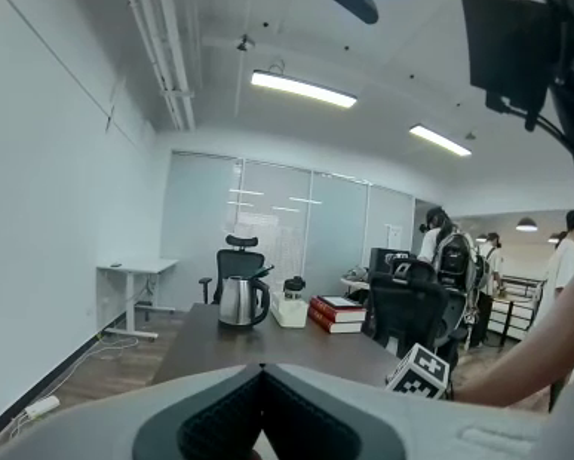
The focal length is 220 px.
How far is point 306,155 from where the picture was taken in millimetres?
3694

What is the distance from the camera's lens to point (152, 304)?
9.426 feet

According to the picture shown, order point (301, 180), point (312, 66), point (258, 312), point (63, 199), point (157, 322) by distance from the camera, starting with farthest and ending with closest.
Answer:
point (301, 180), point (312, 66), point (157, 322), point (63, 199), point (258, 312)

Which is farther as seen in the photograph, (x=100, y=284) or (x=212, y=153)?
(x=212, y=153)

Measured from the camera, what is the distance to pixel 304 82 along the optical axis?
2286mm

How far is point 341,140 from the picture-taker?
153.23 inches

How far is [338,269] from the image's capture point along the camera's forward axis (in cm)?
373.0

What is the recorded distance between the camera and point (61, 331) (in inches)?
43.93

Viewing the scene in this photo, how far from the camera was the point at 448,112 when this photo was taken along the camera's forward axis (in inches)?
132.04

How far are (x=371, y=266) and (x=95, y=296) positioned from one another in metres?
3.275

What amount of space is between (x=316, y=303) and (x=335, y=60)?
3210 millimetres

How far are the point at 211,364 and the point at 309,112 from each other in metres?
4.063

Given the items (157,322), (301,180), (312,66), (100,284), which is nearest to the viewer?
(100,284)

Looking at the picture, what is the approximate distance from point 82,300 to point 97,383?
749 millimetres

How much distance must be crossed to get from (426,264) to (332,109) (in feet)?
11.066

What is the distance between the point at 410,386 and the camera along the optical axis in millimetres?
248

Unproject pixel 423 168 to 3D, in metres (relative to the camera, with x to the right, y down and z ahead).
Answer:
(2.881, -1.343, 4.410)

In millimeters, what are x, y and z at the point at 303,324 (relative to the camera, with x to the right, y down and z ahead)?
(80, 431, 973)

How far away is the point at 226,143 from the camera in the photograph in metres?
3.348

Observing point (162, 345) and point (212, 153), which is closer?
point (162, 345)

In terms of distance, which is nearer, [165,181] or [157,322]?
[157,322]

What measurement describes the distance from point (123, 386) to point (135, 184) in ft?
7.634

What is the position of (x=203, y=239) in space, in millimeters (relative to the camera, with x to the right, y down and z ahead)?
(-1230, 129, 3189)
